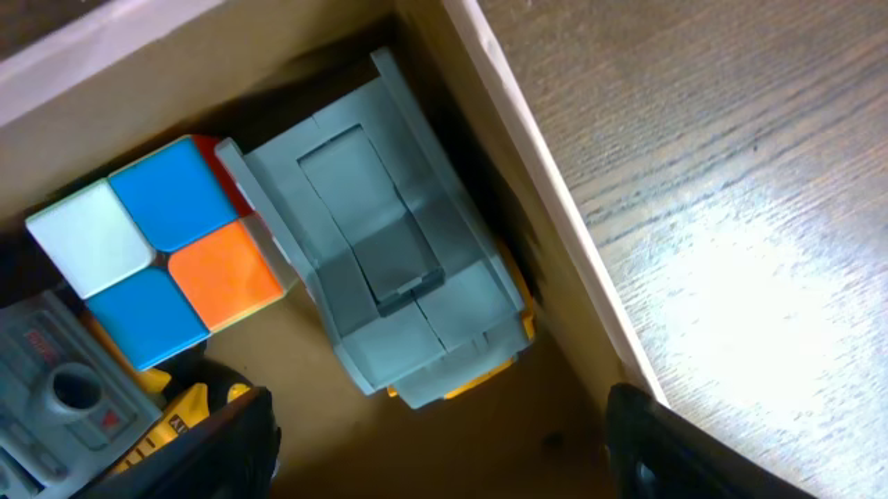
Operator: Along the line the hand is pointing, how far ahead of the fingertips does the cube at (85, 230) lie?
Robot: 3.0 centimetres ahead.
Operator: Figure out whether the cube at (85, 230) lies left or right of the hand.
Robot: Going by the photo, left.
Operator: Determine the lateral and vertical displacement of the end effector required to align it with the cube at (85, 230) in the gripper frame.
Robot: It's 8.9 centimetres left and 2.8 centimetres up in the gripper's frame.
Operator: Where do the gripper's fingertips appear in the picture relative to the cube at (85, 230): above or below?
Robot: In the picture, the gripper's fingertips are below the cube at (85, 230).
